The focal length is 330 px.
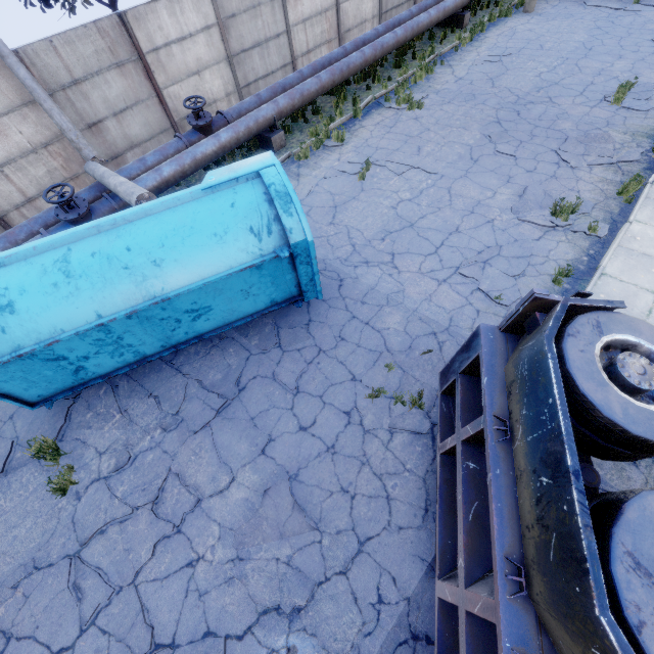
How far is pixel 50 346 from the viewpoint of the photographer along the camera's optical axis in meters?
4.89

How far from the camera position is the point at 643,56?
11.8 metres

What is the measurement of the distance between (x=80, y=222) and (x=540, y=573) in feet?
33.1

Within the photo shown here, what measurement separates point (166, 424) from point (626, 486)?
288 inches

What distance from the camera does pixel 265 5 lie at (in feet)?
37.0

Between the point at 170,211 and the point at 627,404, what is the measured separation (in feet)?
19.4

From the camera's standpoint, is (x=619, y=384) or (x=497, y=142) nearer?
(x=619, y=384)

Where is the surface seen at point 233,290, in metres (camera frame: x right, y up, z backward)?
(-1.59, 0.62, -5.56)

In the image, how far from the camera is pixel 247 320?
6250 millimetres

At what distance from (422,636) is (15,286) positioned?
7.09 meters

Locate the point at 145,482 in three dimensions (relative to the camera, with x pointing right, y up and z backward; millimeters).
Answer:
(-2977, -2558, -5367)

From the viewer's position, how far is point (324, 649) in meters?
4.05

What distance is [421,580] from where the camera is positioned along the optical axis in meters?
4.31

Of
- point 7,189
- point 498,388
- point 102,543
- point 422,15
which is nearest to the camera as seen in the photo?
point 498,388

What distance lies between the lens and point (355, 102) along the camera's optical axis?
12125 mm

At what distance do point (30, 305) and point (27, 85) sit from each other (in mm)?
6850

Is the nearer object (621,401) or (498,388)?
(621,401)

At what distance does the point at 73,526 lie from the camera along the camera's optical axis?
5.17 m

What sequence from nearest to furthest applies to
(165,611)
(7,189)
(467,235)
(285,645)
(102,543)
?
(285,645), (165,611), (102,543), (467,235), (7,189)

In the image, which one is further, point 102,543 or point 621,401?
point 102,543

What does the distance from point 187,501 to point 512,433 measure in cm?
478

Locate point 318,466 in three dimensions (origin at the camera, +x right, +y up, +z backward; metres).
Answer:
(-0.14, -2.24, -5.25)

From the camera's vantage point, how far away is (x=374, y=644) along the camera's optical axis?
13.2 ft
